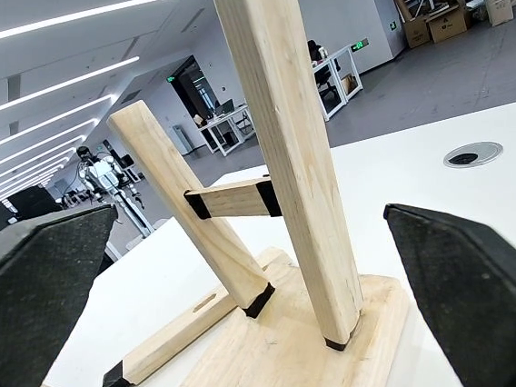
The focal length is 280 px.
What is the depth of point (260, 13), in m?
0.11
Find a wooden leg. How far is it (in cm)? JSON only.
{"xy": [168, 173], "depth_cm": 24.9}
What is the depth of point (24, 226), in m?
0.07
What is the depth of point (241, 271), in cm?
25.7
